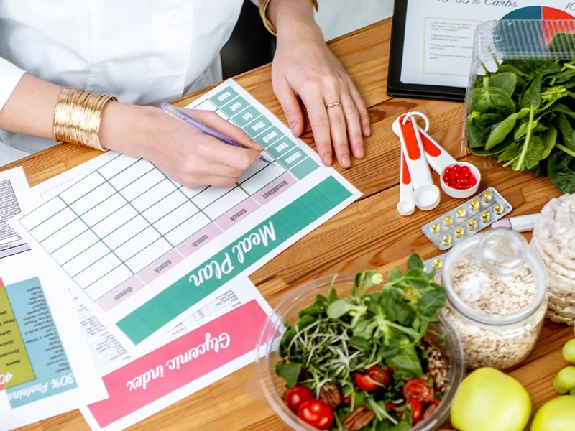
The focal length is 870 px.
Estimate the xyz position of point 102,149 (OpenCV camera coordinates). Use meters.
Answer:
(-0.24, -0.09, 1.10)

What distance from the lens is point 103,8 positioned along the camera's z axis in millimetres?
1124

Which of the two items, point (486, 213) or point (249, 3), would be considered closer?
point (486, 213)

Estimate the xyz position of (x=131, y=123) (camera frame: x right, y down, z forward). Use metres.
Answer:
(-0.20, -0.12, 1.09)

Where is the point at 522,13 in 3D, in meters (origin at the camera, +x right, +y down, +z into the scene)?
(0.32, -0.28, 1.26)

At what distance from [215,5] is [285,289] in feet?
1.47

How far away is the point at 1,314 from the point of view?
0.96 metres

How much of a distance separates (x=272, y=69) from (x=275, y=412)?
489mm

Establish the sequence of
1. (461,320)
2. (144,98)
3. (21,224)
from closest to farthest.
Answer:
(461,320), (21,224), (144,98)

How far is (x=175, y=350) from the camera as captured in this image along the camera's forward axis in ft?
3.10

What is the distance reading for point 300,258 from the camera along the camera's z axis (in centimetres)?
102

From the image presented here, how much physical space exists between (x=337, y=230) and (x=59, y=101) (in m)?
0.39

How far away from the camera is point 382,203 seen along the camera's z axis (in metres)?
1.07

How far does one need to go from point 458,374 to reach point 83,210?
1.56ft

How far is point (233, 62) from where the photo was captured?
4.86ft

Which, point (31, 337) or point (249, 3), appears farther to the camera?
point (249, 3)

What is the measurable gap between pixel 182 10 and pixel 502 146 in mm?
454

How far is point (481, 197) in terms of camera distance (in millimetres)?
1059

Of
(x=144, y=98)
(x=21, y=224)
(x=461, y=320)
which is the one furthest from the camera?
(x=144, y=98)

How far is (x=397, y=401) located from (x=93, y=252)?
0.40m

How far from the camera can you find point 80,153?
1.10 metres

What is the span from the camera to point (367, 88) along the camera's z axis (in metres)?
1.18

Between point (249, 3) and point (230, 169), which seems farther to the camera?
point (249, 3)
